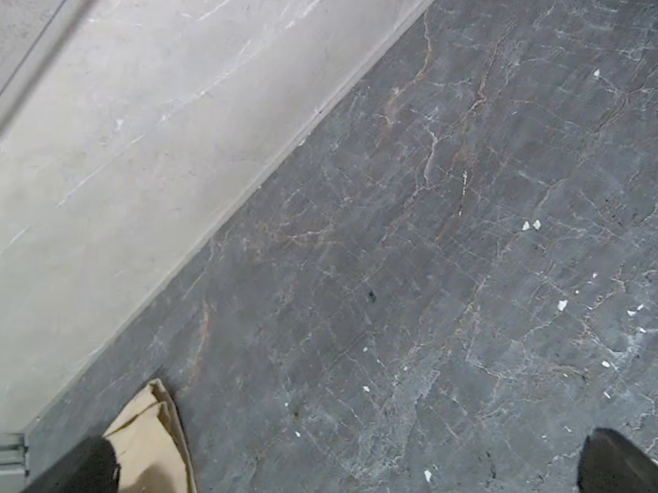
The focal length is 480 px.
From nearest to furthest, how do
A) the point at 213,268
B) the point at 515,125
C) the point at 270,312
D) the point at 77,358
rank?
1. the point at 515,125
2. the point at 270,312
3. the point at 213,268
4. the point at 77,358

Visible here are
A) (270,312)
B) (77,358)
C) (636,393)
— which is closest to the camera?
(636,393)

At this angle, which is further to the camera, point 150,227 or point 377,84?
point 150,227

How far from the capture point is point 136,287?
22.27 inches

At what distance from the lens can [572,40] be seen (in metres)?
0.327

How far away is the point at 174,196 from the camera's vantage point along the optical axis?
49.1 centimetres

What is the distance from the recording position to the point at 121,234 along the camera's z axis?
0.501m

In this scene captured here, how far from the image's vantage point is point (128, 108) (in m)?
0.402

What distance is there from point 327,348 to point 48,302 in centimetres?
32.6

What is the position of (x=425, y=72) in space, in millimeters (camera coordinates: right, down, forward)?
(84, -142, 398)

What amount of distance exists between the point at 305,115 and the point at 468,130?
0.569 feet

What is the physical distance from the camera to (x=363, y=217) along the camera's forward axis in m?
0.405

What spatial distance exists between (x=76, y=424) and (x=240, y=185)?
1.094ft

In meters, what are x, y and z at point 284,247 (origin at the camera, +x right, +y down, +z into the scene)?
(-0.041, -0.001, 0.453)

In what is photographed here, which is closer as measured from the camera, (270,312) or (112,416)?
(270,312)

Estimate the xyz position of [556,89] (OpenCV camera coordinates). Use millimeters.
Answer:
(163, -106, 328)

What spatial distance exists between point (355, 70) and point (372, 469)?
319 mm

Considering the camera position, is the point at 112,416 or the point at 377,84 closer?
the point at 377,84

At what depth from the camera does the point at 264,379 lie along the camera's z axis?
43.3 cm

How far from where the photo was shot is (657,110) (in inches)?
11.28

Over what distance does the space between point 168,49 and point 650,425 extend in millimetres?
405

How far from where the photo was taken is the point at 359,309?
388 mm

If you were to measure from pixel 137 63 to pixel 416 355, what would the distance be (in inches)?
11.94
